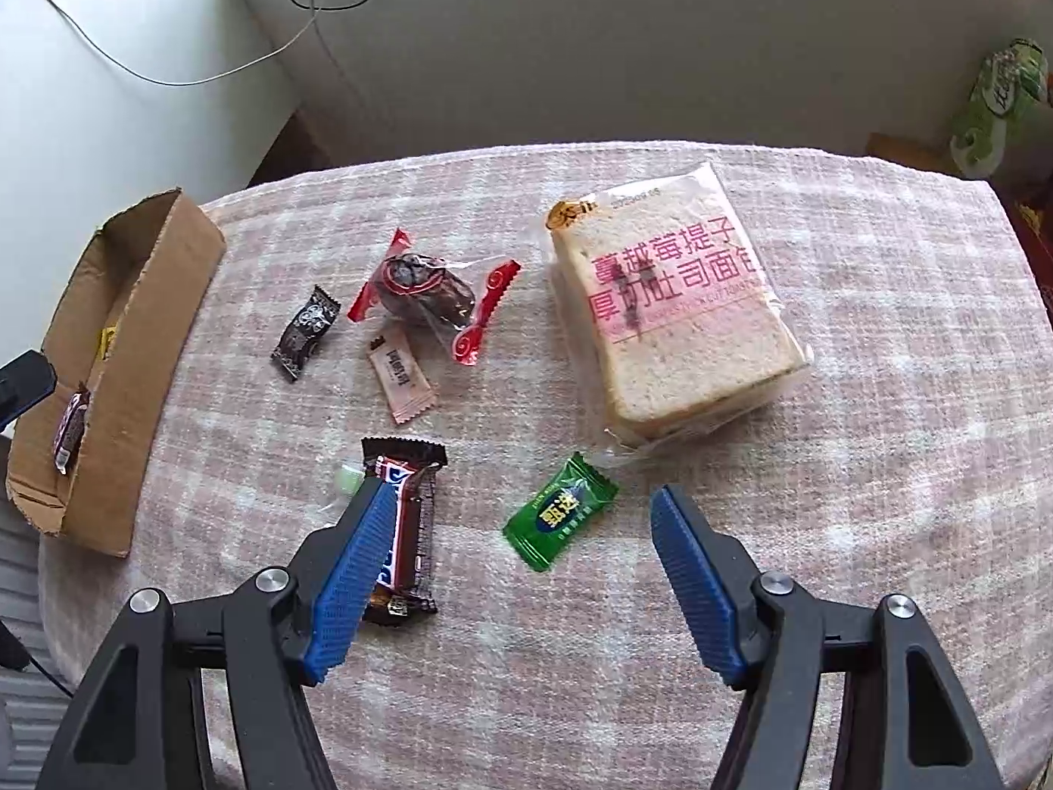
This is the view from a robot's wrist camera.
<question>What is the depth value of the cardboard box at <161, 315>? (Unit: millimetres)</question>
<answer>That's 244 millimetres.</answer>
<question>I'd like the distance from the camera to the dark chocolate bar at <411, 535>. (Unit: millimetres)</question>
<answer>Depth: 174 millimetres.</answer>
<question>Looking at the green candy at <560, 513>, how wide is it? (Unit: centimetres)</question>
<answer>Around 2.3 centimetres across.</answer>
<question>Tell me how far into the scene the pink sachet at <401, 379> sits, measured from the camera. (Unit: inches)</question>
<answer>The pink sachet at <401, 379> sits about 8.6 inches away.</answer>
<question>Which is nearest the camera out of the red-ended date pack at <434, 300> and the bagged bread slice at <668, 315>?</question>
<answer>The bagged bread slice is closer.</answer>
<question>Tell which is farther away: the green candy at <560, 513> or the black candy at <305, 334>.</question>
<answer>The farther one is the black candy.</answer>
